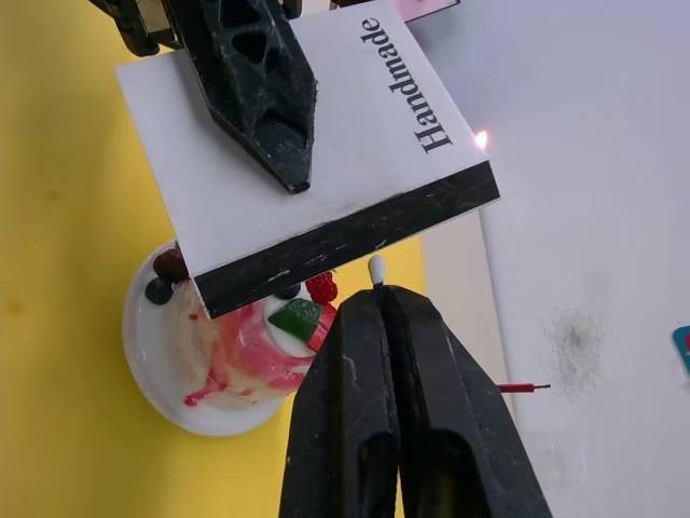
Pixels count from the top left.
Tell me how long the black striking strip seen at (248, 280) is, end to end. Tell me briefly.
Estimated 8.4 centimetres.

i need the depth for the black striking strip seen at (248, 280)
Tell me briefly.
I'd estimate 10.5 centimetres.

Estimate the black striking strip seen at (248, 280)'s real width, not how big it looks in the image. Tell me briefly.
Somewhere near 1.1 centimetres.

